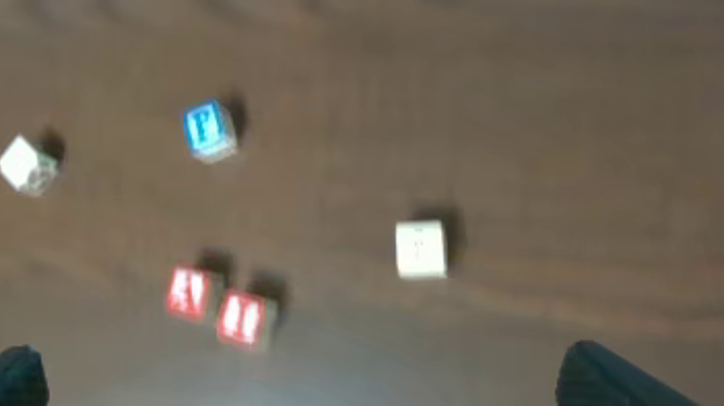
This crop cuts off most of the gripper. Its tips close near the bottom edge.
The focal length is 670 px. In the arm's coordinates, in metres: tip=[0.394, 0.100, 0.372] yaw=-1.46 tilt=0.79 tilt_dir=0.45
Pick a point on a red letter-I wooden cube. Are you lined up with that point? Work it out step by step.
Red letter-I wooden cube: pixel (246, 320)
Going straight down, the gripper lands at: (480, 370)
Gap right in the picture ~ -0.154 m
Gap up in the picture ~ 0.032 m
Picture right, in the arm's axes = (cos(yaw), sin(yaw)) = (cos(-1.46), sin(-1.46)) = (0.111, -0.994)
Picture up, in the arm's axes = (-sin(yaw), cos(yaw)) = (0.994, 0.111)
Move = gap right * picture right + gap up * picture up = -0.154 * (0.111, -0.994) + 0.032 * (0.994, 0.111) = (0.015, 0.157) m
Target = tip + move = (0.394, 0.100) + (0.015, 0.157) = (0.409, 0.257) m
Distance to move = sqrt(0.015**2 + 0.157**2) = 0.158 m
Lined up (within 0.02 m)? 0.158 >= 0.02, so no
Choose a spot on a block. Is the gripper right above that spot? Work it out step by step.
Block: pixel (419, 235)
Going straight down, the gripper lands at: (480, 370)
Gap right in the picture ~ -0.032 m
Gap up in the picture ~ 0.086 m
Picture right, in the arm's axes = (cos(yaw), sin(yaw)) = (cos(-1.46), sin(-1.46)) = (0.111, -0.994)
Picture up, in the arm's axes = (-sin(yaw), cos(yaw)) = (0.994, 0.111)
Move = gap right * picture right + gap up * picture up = -0.032 * (0.111, -0.994) + 0.086 * (0.994, 0.111) = (0.082, 0.041) m
Target = tip + move = (0.394, 0.100) + (0.082, 0.041) = (0.476, 0.141) m
Distance to move = sqrt(0.082**2 + 0.041**2) = 0.092 m
Lined up (within 0.02 m)? 0.092 >= 0.02, so no
